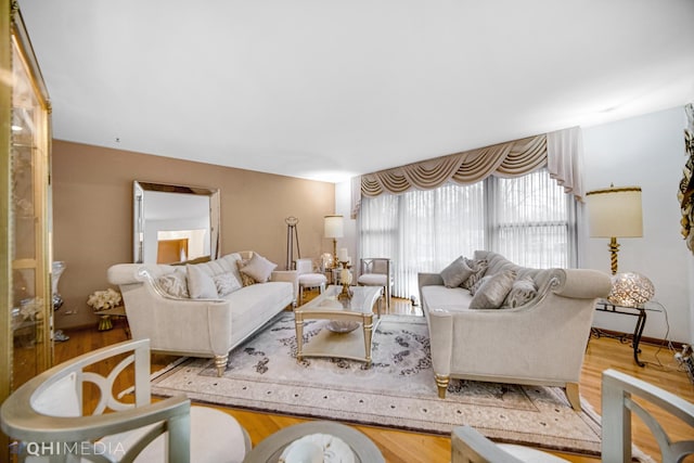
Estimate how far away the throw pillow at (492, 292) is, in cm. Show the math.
Edges: (469, 308), (515, 272)
True span ~ 42.4 cm
Span in the image = sqrt((515 - 469)**2 + (308 - 272)**2) = 58 px
Focal length ~ 250 px
Depth = focal length * true span / span in the image = 250 * 42.4 / 58 = 182.8 cm
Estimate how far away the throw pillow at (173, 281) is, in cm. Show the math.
Edges: (157, 283), (187, 283)
True span ~ 26.1 cm
Span in the image = 187 - 157 = 30 px
Depth = focal length * true span / span in the image = 250 * 26.1 / 30 = 217.5 cm
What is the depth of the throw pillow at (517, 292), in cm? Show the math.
Edges: (501, 306), (537, 289)
True span ~ 27.4 cm
Span in the image = sqrt((537 - 501)**2 + (306 - 289)**2) = 40 px
Depth = focal length * true span / span in the image = 250 * 27.4 / 40 = 171.2 cm
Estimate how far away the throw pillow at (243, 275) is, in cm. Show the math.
Edges: (241, 260), (249, 285)
True span ~ 36.8 cm
Span in the image = sqrt((249 - 241)**2 + (285 - 260)**2) = 26 px
Depth = focal length * true span / span in the image = 250 * 36.8 / 26 = 353.8 cm
